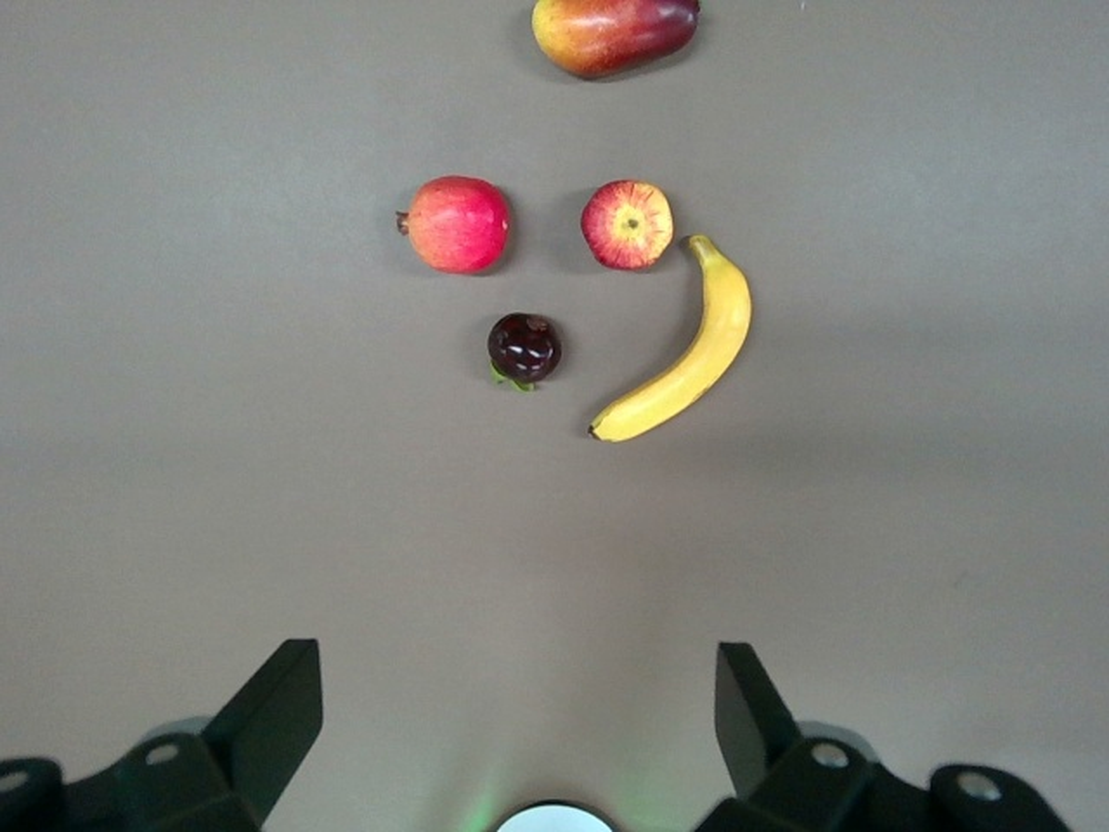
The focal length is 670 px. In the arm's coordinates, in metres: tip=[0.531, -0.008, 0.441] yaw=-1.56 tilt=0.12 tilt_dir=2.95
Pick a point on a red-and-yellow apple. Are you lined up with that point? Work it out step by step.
Red-and-yellow apple: pixel (626, 217)
Going straight down, the gripper lands at: (560, 388)
Error right in the image ≈ 0.055 m
Error up in the image ≈ 0.140 m
Image right, in the arm's axes = (cos(yaw), sin(yaw)) = (cos(-1.56), sin(-1.56)) = (0.011, -1.000)
Image up, in the arm's axes = (-sin(yaw), cos(yaw)) = (1.000, 0.011)
Move = error right × image right + error up × image up = 0.055 × (0.011, -1.000) + 0.140 × (1.000, 0.011) = (0.141, -0.053) m
New position = tip + move = (0.531, -0.008) + (0.141, -0.053) = (0.672, -0.061) m
Length of the move = √(0.141² + (-0.053)²) = 0.151 m
Lined up (within 0.02 m)? 0.151 ≥ 0.02, so no
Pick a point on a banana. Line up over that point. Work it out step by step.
Banana: pixel (711, 354)
Going straight down, the gripper lands at: (560, 388)
Error right in the image ≈ 0.126 m
Error up in the image ≈ 0.033 m
Image right, in the arm's axes = (cos(yaw), sin(yaw)) = (cos(-1.56), sin(-1.56)) = (0.011, -1.000)
Image up, in the arm's axes = (-sin(yaw), cos(yaw)) = (1.000, 0.011)
Move = error right × image right + error up × image up = 0.126 × (0.011, -1.000) + 0.033 × (1.000, 0.011) = (0.034, -0.126) m
New position = tip + move = (0.531, -0.008) + (0.034, -0.126) = (0.565, -0.134) m
Length of the move = √(0.034² + (-0.126)²) = 0.131 m
Lined up already (within 0.02 m)? 0.131 ≥ 0.02, so no
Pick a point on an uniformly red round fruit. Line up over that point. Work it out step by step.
Uniformly red round fruit: pixel (456, 217)
Going straight down, the gripper lands at: (560, 388)
Error right in the image ≈ -0.073 m
Error up in the image ≈ 0.143 m
Image right, in the arm's axes = (cos(yaw), sin(yaw)) = (cos(-1.56), sin(-1.56)) = (0.011, -1.000)
Image up, in the arm's axes = (-sin(yaw), cos(yaw)) = (1.000, 0.011)
Move = error right × image right + error up × image up = -0.073 × (0.011, -1.000) + 0.143 × (1.000, 0.011) = (0.142, 0.075) m
New position = tip + move = (0.531, -0.008) + (0.142, 0.075) = (0.673, 0.067) m
Length of the move = √(0.142² + 0.075²) = 0.161 m
Lined up already (within 0.02 m)? 0.161 ≥ 0.02, so no
